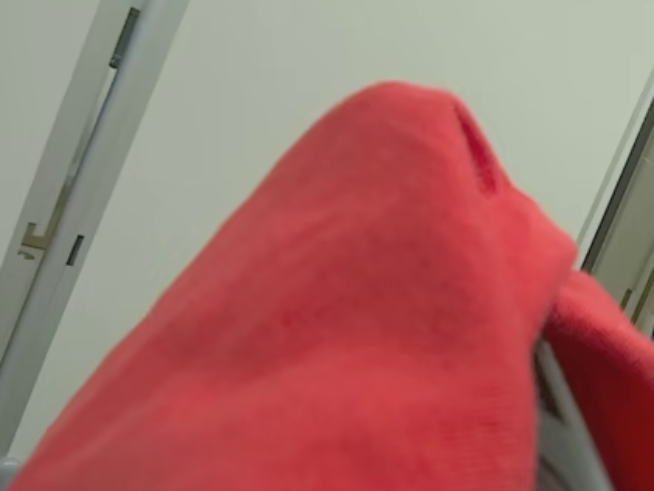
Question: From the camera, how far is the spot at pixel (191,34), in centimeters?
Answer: 85.8

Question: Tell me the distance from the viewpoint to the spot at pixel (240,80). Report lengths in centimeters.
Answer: 91.6

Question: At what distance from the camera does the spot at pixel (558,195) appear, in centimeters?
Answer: 143.7

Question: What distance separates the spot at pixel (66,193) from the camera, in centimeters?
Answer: 83.5

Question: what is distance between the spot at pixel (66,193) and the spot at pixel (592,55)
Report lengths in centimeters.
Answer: 97.6

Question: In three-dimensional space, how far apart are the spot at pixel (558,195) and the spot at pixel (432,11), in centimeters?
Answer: 52.8

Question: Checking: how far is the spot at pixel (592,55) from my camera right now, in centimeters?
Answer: 136.5

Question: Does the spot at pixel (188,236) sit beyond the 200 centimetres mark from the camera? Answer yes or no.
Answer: No

